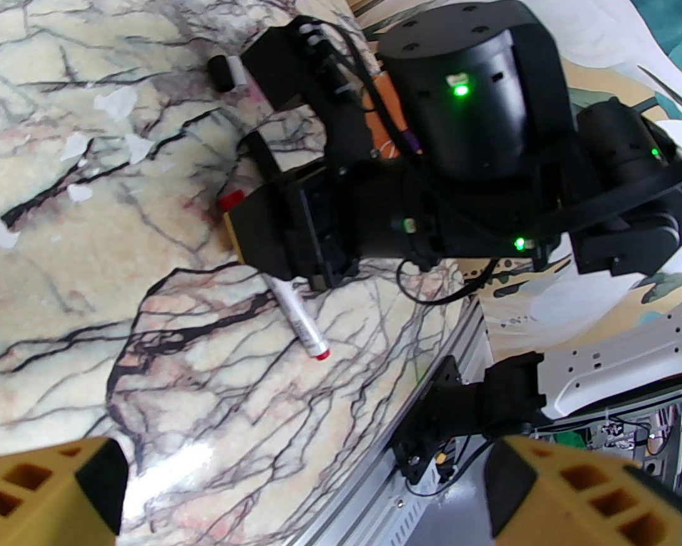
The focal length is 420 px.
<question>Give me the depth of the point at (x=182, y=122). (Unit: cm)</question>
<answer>The distance between the lens and the point at (x=182, y=122) is 27.3cm.</answer>
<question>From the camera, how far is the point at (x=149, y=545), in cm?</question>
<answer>Relative to the camera, the point at (x=149, y=545) sits at a depth of 17.4cm.</answer>
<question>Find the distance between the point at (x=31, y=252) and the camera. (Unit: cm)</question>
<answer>The distance between the lens and the point at (x=31, y=252) is 16.7cm.</answer>
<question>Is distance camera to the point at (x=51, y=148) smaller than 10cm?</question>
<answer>No</answer>
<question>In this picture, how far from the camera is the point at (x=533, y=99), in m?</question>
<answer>From where the picture was taken, the point at (x=533, y=99) is about 0.131m away.</answer>
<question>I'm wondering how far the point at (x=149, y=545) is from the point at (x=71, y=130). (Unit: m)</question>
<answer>The actual distance between the point at (x=71, y=130) and the point at (x=149, y=545) is close to 0.245m.</answer>
